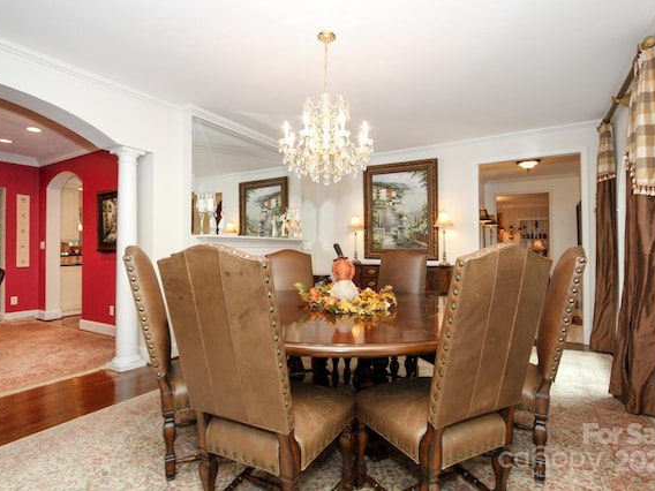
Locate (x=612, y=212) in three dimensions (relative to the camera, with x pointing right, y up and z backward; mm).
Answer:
(2793, 322, -3631)

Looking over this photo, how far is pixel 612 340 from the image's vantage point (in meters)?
3.69

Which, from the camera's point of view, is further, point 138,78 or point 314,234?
point 314,234

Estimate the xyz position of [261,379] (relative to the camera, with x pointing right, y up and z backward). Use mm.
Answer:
(-218, -443, -1245)

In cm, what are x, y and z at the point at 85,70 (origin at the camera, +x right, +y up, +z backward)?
(-188, 137, -296)

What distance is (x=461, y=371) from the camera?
1262 millimetres

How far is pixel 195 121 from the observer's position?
3.83 metres

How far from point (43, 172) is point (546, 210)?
10908mm

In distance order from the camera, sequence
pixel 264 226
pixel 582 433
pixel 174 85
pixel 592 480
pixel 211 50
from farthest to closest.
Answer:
pixel 264 226 > pixel 174 85 > pixel 211 50 > pixel 582 433 > pixel 592 480

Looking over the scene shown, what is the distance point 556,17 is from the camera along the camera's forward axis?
2241 mm

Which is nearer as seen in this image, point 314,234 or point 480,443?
point 480,443

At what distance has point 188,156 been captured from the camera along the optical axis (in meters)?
3.73

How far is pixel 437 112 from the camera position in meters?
3.79

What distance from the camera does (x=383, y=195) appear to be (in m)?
5.32

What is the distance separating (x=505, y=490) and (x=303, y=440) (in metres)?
0.90

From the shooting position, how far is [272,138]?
15.5 ft

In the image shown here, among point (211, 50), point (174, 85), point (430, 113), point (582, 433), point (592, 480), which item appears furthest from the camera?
point (430, 113)

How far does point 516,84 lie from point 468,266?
269 cm

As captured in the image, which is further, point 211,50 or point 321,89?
point 321,89

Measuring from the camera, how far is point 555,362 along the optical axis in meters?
1.62

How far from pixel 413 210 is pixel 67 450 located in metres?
4.30

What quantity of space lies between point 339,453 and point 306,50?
2539 mm

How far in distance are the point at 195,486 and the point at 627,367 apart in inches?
109
